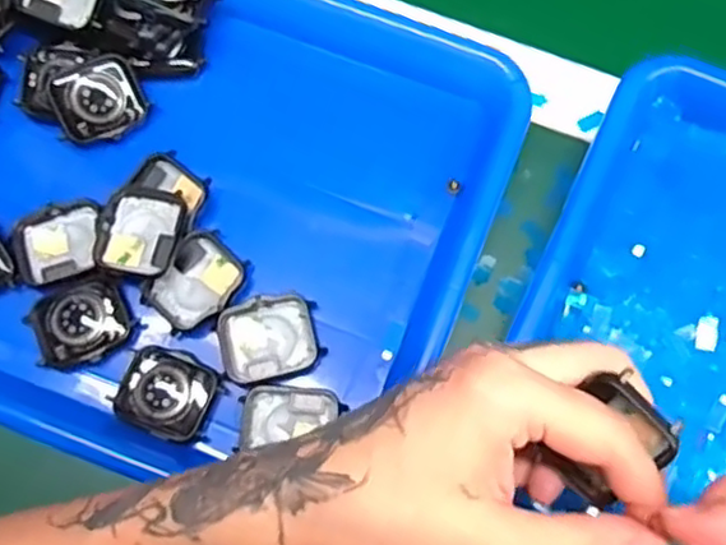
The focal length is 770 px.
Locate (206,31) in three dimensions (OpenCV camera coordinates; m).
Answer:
(-0.080, -0.124, 0.404)

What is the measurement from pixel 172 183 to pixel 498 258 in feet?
0.538

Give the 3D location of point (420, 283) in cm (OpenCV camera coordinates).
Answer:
(2.9, 0.6, 37.0)

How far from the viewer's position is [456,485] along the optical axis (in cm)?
23.0

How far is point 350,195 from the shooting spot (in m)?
0.393

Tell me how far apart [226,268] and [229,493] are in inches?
5.64

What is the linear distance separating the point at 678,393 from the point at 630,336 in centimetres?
3.4

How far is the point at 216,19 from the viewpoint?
0.402 metres

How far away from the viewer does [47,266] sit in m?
0.375

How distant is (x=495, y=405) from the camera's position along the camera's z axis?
0.231m

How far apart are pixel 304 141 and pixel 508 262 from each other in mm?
122

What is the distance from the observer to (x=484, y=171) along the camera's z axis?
36.8 cm

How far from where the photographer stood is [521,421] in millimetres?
231

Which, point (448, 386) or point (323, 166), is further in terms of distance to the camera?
point (323, 166)

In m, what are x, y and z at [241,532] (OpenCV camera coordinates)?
(-0.038, 0.084, 0.248)

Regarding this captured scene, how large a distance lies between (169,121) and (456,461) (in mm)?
249

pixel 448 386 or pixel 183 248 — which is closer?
pixel 448 386

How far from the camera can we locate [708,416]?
34.8cm

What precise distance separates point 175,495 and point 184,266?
0.467 feet

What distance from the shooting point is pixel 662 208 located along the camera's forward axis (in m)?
0.376
